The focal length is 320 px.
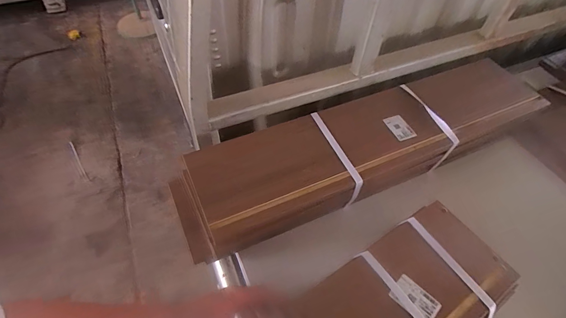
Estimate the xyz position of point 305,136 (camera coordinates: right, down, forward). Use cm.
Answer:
(4.2, -4.2, 59.9)

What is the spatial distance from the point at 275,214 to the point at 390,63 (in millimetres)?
429

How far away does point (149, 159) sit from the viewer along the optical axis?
6.347ft

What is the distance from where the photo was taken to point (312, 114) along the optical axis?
2.073ft

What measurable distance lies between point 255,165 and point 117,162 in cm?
163.3

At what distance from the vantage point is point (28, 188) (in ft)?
5.94

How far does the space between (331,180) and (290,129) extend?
0.418ft

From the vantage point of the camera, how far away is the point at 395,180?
2.090 ft

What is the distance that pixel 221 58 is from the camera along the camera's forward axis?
67.3cm

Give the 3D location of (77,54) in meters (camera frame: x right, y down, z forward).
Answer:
(-1.496, -0.764, 2.367)

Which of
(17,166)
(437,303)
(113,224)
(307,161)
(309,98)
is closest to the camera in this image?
(437,303)

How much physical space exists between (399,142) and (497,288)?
0.906 ft

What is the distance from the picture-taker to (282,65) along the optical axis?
27.51 inches

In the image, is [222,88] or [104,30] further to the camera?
[104,30]

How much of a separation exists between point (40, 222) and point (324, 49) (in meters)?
1.77

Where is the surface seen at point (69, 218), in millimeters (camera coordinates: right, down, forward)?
(-1125, 313, 1709)

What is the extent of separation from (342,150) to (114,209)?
1.56 m

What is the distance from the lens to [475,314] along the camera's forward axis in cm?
42.7

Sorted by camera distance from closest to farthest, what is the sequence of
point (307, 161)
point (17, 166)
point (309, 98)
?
point (307, 161)
point (309, 98)
point (17, 166)

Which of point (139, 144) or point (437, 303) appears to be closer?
point (437, 303)

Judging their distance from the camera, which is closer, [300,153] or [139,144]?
[300,153]

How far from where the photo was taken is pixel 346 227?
24.07 inches

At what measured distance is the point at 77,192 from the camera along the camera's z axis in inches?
70.26
